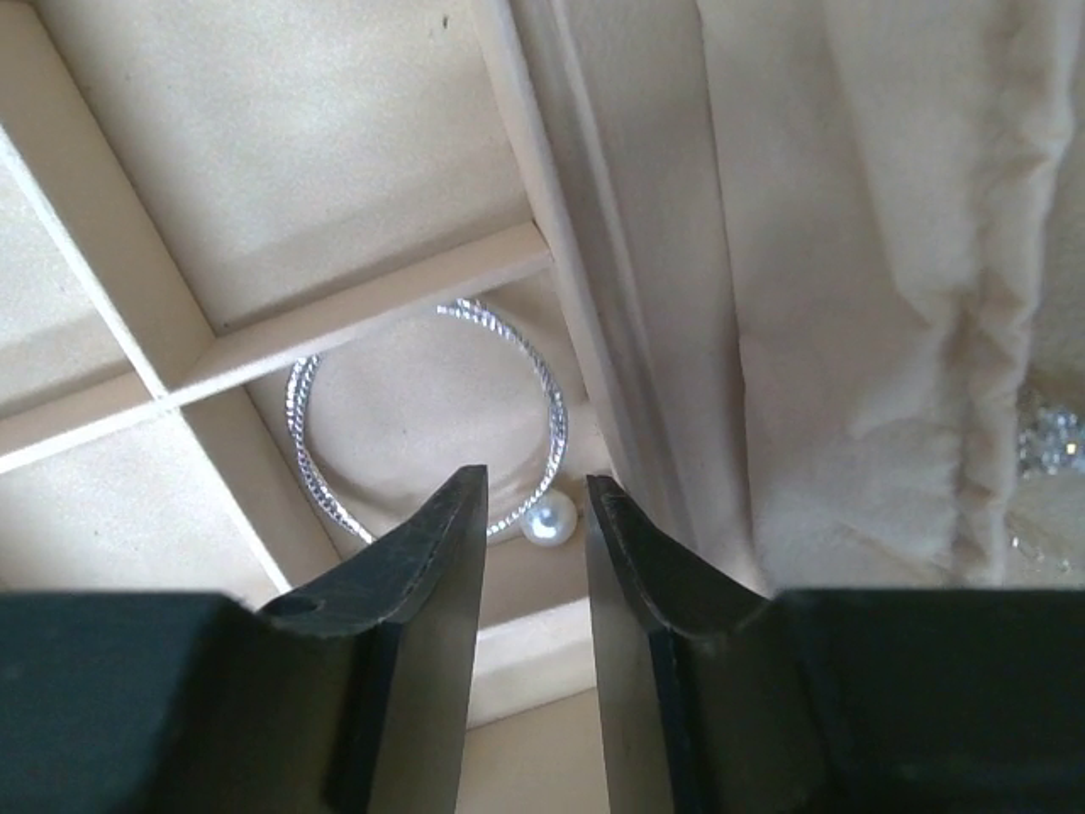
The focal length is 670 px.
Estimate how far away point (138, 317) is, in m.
0.123
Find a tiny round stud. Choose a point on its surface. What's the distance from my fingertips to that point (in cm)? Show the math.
Where the fingertips would meet: pixel (532, 486), depth ≈ 14.9 cm
Tiny round stud: pixel (548, 524), depth ≈ 17.9 cm
Ahead = object depth - fingertip depth = 17.9 - 14.9 = 3.0 cm
Right of the fingertips ≈ 0.4 cm
Down from the fingertips ≈ 1.4 cm
Straight-line distance = √(ahead² + right² + down²) = √(3.0² + 0.4² + 1.4²) = 3.3 cm
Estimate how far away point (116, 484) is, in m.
0.160
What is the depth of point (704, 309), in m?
0.137
